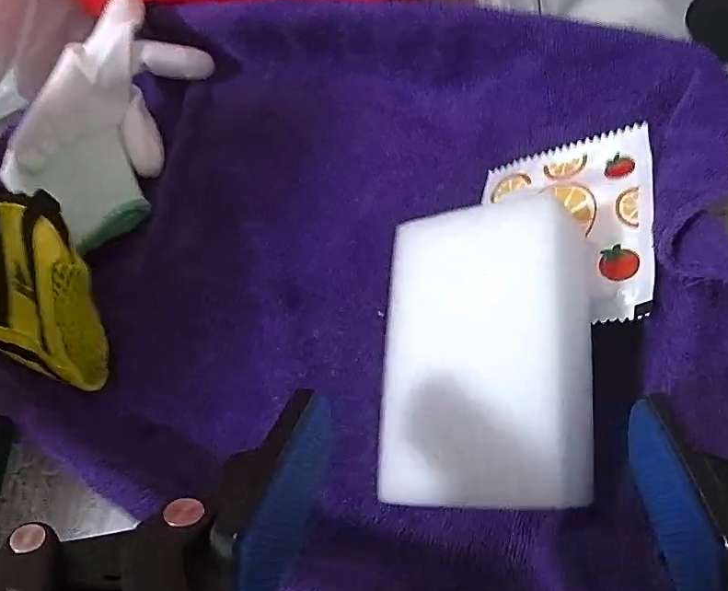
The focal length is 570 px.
Of the two, the spot at (70,51) and the spot at (660,562), which is closest to the camera?

The spot at (660,562).

Identify whichever of the spot at (70,80) and the spot at (569,42) lies farther from the camera.

The spot at (70,80).

What depth does the camera see the spot at (194,343) at? [centimeters]

21.1 centimetres.

50 centimetres — is the spot at (340,90) closer than that to the camera?

Yep.

At what distance from the camera does the spot at (501,500) appear? [centimeters]

12.2 centimetres.

Could you work out the distance between the spot at (340,90) and the spot at (660,562)? [centimeters]

21.6 centimetres.

